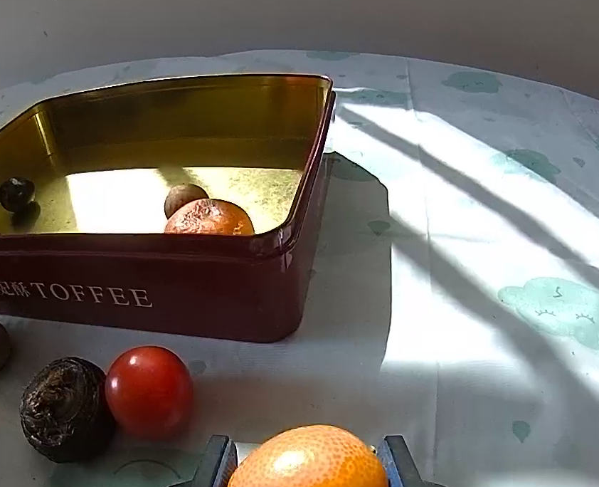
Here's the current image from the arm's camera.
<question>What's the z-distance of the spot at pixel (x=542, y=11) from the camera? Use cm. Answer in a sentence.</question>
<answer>From the viewpoint of this photo, the spot at pixel (x=542, y=11) is 48.2 centimeters away.</answer>
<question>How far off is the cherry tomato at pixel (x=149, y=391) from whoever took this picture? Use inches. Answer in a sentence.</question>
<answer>Looking through the camera, the cherry tomato at pixel (x=149, y=391) is about 4.9 inches away.</answer>
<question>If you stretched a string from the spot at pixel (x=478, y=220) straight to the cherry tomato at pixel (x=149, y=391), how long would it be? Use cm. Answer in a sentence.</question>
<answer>The estimated distance from the cherry tomato at pixel (x=149, y=391) to the spot at pixel (x=478, y=220) is 18.9 centimeters.</answer>
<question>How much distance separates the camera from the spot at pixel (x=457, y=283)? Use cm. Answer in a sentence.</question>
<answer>In camera coordinates, the spot at pixel (x=457, y=283) has a depth of 19.2 centimeters.</answer>
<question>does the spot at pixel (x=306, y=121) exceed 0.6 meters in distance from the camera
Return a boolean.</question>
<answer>False</answer>
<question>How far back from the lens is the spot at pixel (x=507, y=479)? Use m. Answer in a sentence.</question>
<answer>The distance between the lens and the spot at pixel (x=507, y=479) is 0.118 meters.</answer>
